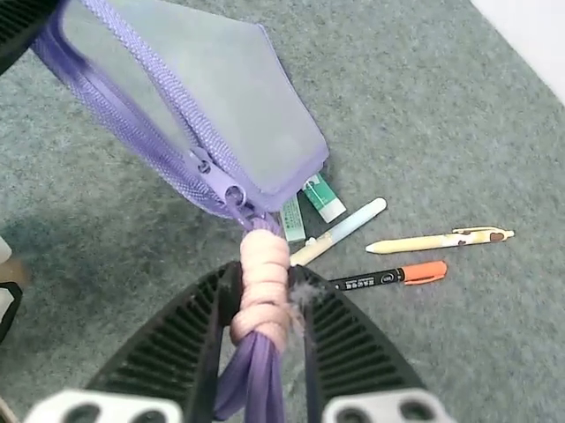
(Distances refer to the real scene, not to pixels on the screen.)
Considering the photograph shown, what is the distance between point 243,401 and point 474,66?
1.420ft

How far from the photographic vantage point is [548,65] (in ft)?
1.39

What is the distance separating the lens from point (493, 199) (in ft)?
1.24

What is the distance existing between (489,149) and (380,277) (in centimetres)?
18.2

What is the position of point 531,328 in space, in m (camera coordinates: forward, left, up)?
(0.342, -0.205, -0.100)

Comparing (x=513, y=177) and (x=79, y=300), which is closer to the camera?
(x=79, y=300)

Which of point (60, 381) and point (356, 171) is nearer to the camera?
point (60, 381)

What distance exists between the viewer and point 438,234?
0.35 m

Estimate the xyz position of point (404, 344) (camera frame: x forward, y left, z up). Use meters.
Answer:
(0.315, -0.090, -0.105)

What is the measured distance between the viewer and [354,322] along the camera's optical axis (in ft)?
0.33

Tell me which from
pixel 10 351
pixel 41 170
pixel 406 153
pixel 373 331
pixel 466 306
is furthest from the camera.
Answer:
pixel 406 153

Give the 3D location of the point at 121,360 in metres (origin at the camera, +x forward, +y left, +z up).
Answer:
(0.084, 0.036, -0.031)

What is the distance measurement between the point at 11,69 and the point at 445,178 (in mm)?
384

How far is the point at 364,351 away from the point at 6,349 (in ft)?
0.88

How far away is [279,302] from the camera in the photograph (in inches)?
4.69

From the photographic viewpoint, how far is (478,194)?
0.38 metres

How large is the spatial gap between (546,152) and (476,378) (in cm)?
24.3

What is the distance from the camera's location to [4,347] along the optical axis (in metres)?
0.26

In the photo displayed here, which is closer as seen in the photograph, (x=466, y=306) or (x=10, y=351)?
(x=10, y=351)

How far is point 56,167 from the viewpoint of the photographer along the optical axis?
0.993ft

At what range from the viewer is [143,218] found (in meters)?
0.30

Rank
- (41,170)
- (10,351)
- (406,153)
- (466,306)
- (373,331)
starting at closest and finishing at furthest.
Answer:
(373,331)
(10,351)
(41,170)
(466,306)
(406,153)

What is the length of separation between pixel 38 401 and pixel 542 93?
0.53 meters
